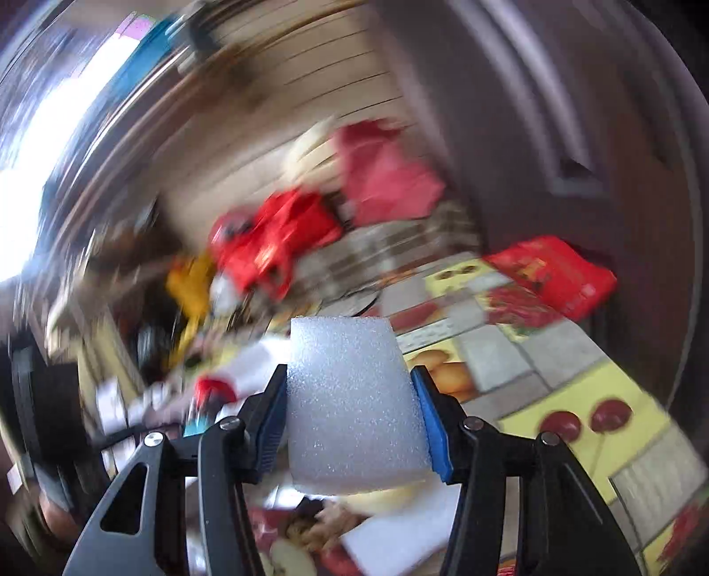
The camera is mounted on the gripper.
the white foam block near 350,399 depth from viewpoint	10.1 centimeters.
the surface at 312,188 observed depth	77.8 centimeters.
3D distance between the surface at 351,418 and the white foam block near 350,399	0.9 centimeters.
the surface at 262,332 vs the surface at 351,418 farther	The surface at 262,332.
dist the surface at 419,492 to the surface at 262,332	56.6 centimeters.
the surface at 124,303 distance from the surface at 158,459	129.9 centimeters.
